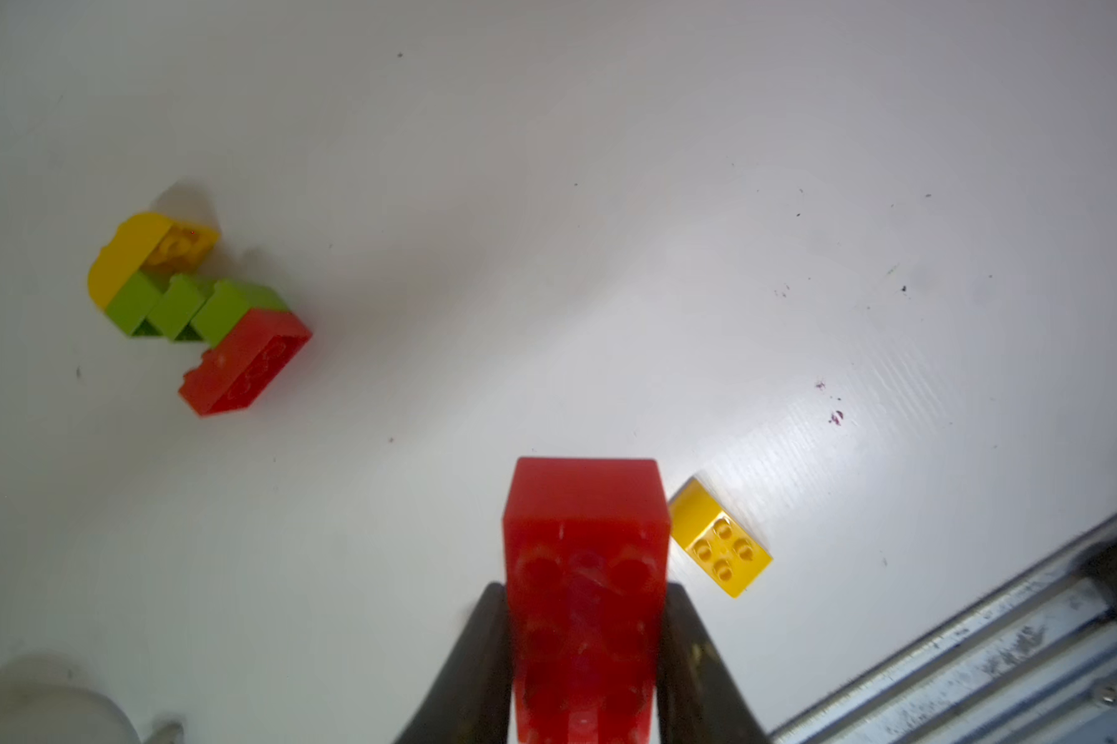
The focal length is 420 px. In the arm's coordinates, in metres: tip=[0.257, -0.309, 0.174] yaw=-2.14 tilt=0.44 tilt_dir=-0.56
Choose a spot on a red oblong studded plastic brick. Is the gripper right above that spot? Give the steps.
Red oblong studded plastic brick: pixel (585, 515)
Going straight down, the gripper lands at: (585, 605)
Offset right in the picture ≈ 0.000 m
Offset up in the picture ≈ 0.026 m
Picture right, in the arm's axes = (cos(yaw), sin(yaw)) = (cos(-2.14), sin(-2.14)) = (-0.539, -0.842)
Picture up, in the arm's axes = (-sin(yaw), cos(yaw)) = (0.842, -0.539)
Move = offset right × picture right + offset up × picture up = 0.000 × (-0.539, -0.842) + 0.026 × (0.842, -0.539) = (0.022, -0.014) m
Target = tip + move = (0.257, -0.309) + (0.022, -0.014) = (0.279, -0.323) m
Distance to move = √(0.022² + (-0.014)²) = 0.026 m
Lined up (within 0.02 m)? 0.026 ≥ 0.02, so no
